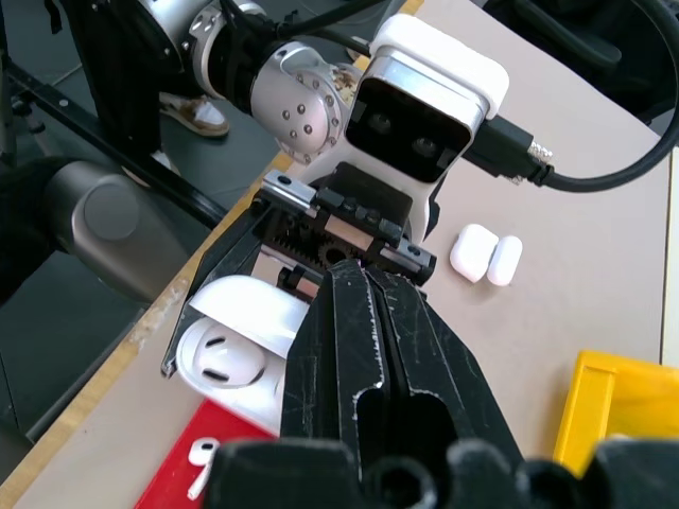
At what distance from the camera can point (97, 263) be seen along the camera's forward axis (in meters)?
0.400

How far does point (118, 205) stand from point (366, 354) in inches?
15.21

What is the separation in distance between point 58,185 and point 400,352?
0.401 meters

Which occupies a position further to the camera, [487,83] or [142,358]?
[142,358]

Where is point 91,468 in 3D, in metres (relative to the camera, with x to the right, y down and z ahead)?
(-0.131, 0.116, 0.224)

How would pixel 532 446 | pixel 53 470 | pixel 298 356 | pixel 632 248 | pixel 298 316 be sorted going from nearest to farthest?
1. pixel 298 356
2. pixel 298 316
3. pixel 53 470
4. pixel 532 446
5. pixel 632 248

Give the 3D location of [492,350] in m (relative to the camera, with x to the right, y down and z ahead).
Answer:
(0.122, 0.075, 0.324)

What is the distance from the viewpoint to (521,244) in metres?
0.381

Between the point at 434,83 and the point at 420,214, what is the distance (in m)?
0.058

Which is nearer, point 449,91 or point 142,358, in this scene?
point 449,91

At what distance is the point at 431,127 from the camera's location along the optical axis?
13.1 centimetres

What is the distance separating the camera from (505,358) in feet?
1.063

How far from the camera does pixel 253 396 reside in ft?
0.367

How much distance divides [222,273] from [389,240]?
0.188 feet

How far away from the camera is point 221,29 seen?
0.263 meters

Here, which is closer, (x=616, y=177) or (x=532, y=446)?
(x=616, y=177)

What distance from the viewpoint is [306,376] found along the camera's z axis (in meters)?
0.064

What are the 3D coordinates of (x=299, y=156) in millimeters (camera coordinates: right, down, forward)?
(-23, -65, 282)

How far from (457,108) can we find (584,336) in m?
0.319

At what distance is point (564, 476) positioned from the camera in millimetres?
52

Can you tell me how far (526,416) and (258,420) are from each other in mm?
265

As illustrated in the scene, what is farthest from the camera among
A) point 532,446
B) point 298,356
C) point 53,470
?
point 532,446

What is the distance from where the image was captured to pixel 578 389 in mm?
282
